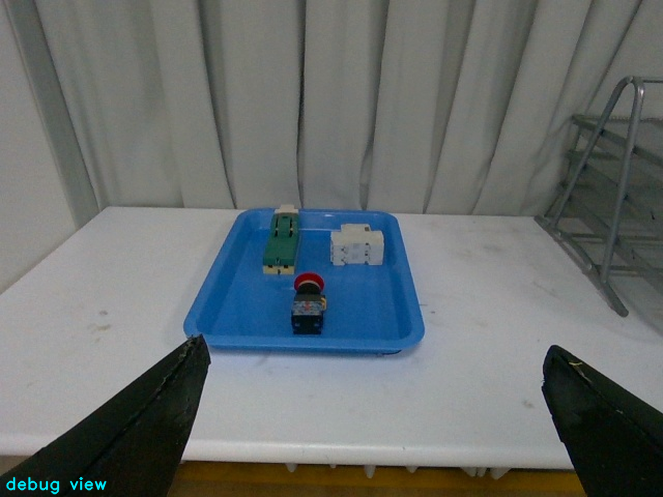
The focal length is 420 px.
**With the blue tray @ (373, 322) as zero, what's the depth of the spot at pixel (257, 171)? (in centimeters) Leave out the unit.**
21.5

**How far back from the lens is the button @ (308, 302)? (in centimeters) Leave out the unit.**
47.8

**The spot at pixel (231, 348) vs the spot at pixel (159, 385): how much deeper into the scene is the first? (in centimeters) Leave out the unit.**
37.4

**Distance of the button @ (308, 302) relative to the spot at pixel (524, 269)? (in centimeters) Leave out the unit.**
34.9

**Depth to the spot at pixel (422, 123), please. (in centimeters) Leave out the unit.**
65.5

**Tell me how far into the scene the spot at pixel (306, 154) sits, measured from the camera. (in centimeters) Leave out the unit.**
69.8

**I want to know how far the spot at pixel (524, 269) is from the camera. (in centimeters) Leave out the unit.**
61.9

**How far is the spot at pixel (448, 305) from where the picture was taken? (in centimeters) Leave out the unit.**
54.5

